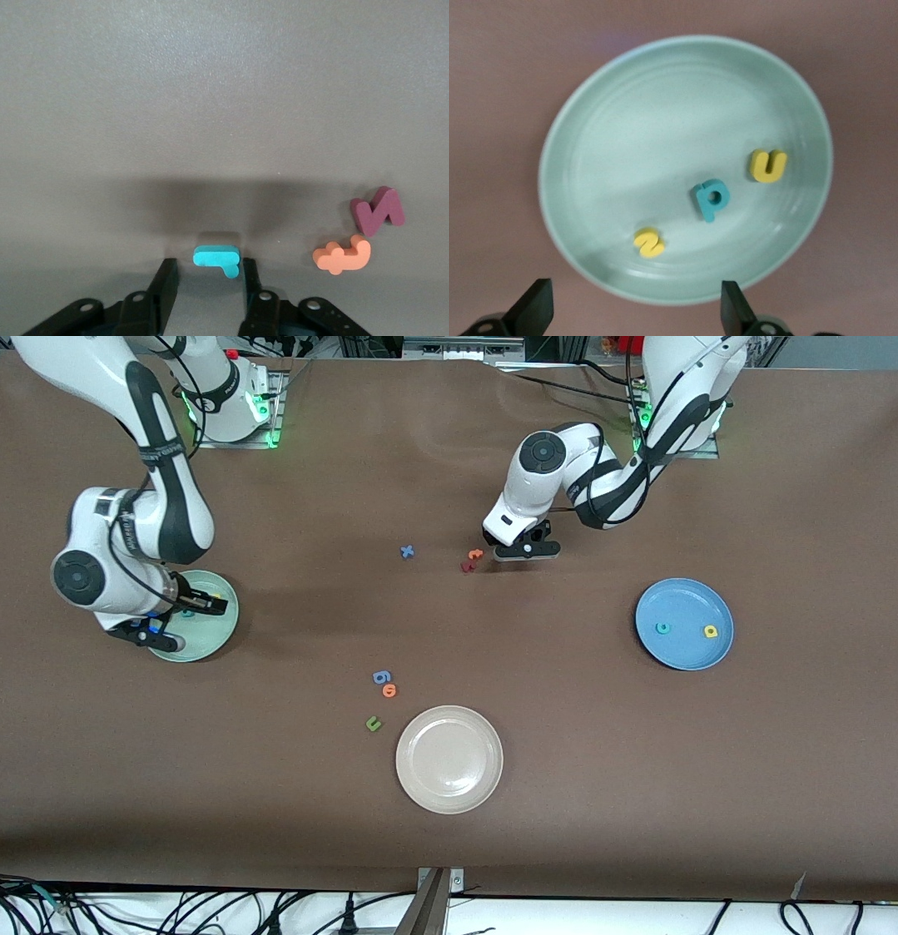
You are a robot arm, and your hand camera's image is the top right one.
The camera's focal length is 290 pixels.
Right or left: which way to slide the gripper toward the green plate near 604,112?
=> For the green plate near 604,112, it's left.
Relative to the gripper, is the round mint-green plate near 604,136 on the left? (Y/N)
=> Y
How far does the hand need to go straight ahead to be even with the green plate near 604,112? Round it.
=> The green plate near 604,112: 4 cm.
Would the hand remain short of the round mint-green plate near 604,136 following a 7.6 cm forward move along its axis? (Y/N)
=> N
